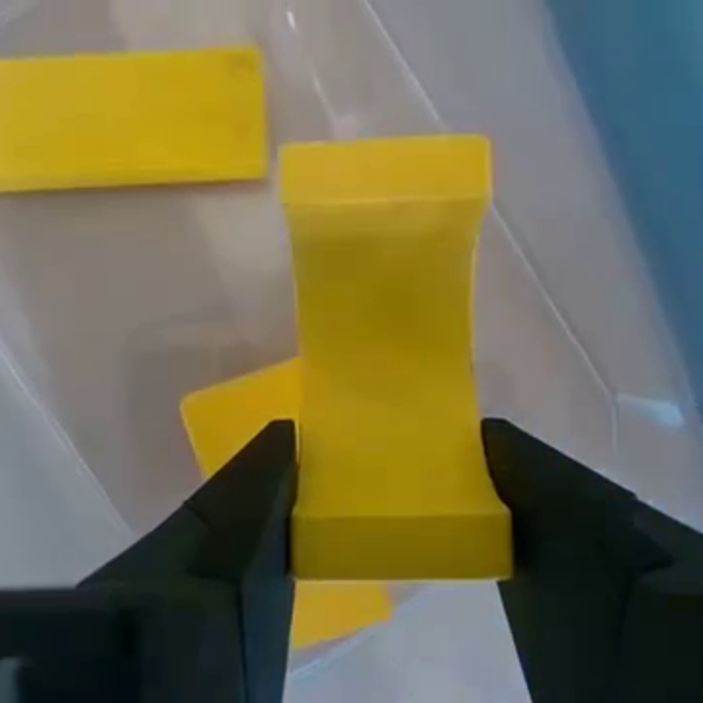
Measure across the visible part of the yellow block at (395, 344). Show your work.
True size ≈ 5.9 cm
Endpoints: (388, 139), (404, 578)
Size in pixels = √((404 − 388)² + (578 − 139)²) = 439 px
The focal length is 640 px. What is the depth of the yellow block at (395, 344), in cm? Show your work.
Distance = focal length × true size ÷ size in pixels = 640 × 5.9 ÷ 439 = 8.6 cm
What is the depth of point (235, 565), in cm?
6.2
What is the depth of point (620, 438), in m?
0.153
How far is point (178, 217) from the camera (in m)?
0.148
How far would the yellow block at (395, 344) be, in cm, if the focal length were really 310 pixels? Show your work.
Distance = focal length × true size ÷ size in pixels = 310 × 5.9 ÷ 439 = 4.2 cm
